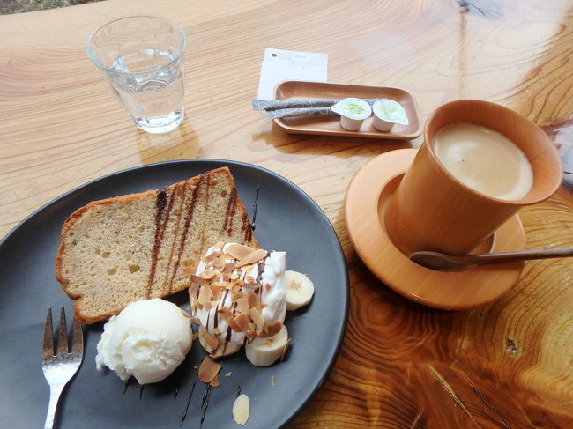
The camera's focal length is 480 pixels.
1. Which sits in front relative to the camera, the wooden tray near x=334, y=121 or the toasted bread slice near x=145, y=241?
The toasted bread slice
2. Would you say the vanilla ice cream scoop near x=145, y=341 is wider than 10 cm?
No
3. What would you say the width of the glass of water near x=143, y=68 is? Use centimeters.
7.3 cm
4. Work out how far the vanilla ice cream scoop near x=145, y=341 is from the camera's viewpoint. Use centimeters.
27.4 cm
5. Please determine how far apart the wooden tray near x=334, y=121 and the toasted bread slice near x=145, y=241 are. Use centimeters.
19.1 cm
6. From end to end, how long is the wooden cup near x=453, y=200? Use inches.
4.3 in
